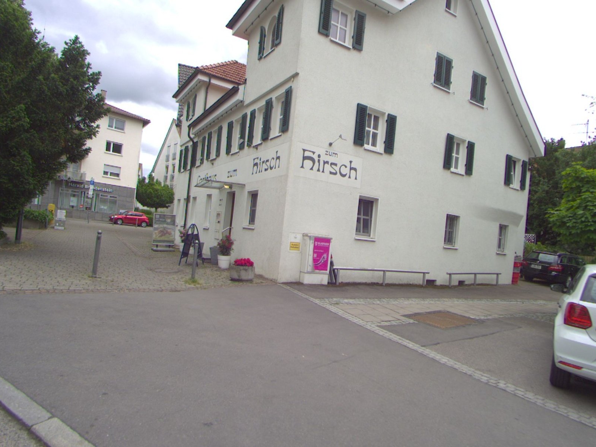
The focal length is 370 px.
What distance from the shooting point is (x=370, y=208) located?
1104 centimetres

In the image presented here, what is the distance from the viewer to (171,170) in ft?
174

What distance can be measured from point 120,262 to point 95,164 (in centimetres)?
3508

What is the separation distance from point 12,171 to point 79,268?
2.72 m

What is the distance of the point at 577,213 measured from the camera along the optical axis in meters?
7.81

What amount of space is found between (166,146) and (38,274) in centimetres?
5216

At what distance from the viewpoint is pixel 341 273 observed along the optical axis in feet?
33.7

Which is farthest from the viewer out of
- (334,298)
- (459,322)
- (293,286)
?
(293,286)

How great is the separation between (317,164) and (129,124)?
3910 centimetres

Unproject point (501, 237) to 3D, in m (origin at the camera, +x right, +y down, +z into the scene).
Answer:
(8.16, 0.56, 14.51)

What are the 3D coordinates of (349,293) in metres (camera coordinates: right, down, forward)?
(1.25, 1.64, 8.81)

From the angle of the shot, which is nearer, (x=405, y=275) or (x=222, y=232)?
(x=405, y=275)

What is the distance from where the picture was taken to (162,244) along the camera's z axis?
50.5 feet

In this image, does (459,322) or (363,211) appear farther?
(363,211)

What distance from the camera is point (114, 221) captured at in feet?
126

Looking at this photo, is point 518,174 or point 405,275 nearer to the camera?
point 405,275

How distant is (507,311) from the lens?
8976 mm

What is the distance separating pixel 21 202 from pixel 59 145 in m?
1.84

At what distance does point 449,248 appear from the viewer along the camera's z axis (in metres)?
12.4

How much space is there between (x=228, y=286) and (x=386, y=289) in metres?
4.48

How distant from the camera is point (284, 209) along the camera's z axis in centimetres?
944

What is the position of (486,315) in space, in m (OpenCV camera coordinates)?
(4.27, 2.00, 8.15)

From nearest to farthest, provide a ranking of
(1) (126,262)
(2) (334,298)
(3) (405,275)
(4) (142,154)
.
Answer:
(2) (334,298) < (1) (126,262) < (3) (405,275) < (4) (142,154)
